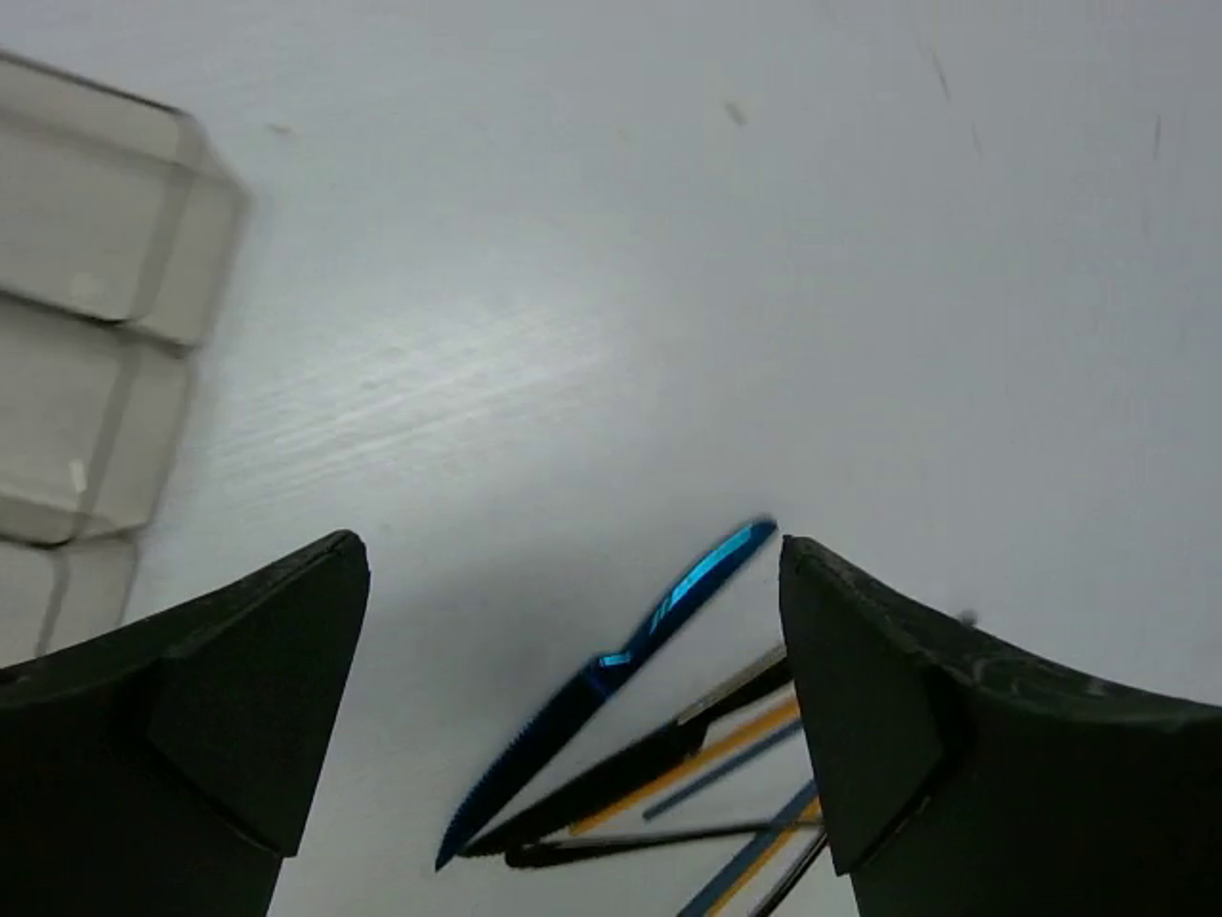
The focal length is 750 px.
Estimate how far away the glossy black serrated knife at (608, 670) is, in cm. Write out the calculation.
Actual span ~ 20.1 cm
Endpoints: (443, 837), (759, 518)
Span in pixels = sqrt((759 - 443)**2 + (837 - 518)**2) = 449 px
Distance from the camera = focal length * actual span / span in pixels = 750 * 20.1 / 449 = 33.6 cm
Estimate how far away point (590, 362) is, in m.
0.34
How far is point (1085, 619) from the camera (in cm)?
37.3
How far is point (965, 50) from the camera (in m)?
0.36
